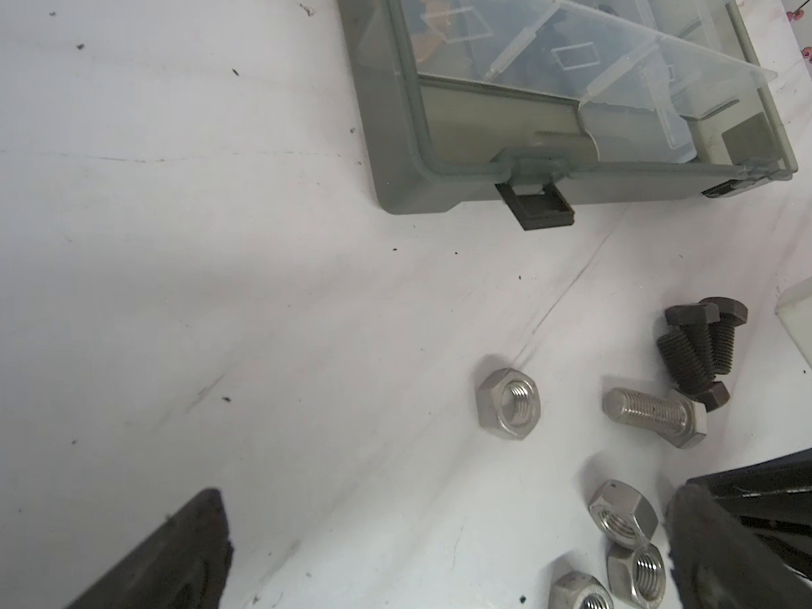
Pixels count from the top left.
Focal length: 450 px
Question: After an up-down flip of the picture, where would the black screw at pixel (731, 310) sit relative to the silver nut at pixel (579, 606): left or right?
Answer: right

Question: In a mirrored, selfie-style preview of this shot, which way from the silver nut at pixel (579, 606) is the black screw at pixel (731, 310): right or left?
Answer: left

Question: Hit the matching nut at pixel (624, 514) from its left side, as seen in the image: would it move toward the picture's middle?
Answer: no

Question: Does the black screw at pixel (731, 310) fail to be farther from the camera than the silver nut at pixel (579, 606)?
Answer: no

Question: Suppose the black screw at pixel (731, 310) and the silver nut at pixel (579, 606) were shifted, keeping their distances from the camera, so it looked straight through both. Which would be at the back, the black screw at pixel (731, 310) or the silver nut at pixel (579, 606)?
Answer: the black screw

